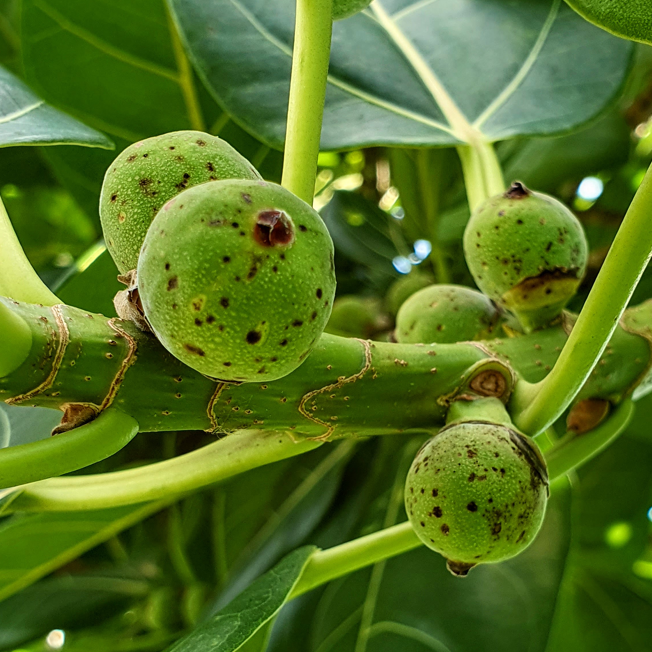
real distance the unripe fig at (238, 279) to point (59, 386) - 3.7 centimeters.
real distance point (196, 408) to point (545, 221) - 8.4 centimeters.
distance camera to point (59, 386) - 19.0 centimeters.
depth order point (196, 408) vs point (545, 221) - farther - Point (545, 221).
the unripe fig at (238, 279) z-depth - 17.5 centimeters.
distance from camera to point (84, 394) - 19.3 centimeters.
